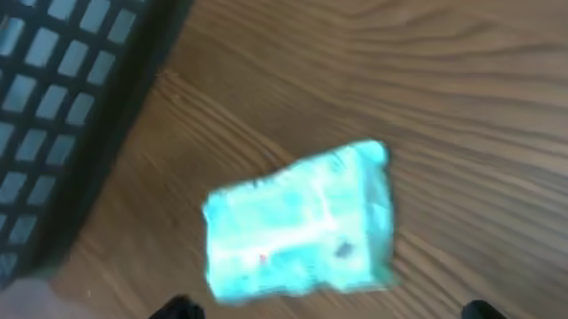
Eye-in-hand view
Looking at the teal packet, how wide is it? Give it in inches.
Close to 2.8 inches.
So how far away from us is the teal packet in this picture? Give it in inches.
It's roughly 10.4 inches from the lens.
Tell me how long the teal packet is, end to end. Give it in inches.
That's around 4.4 inches.
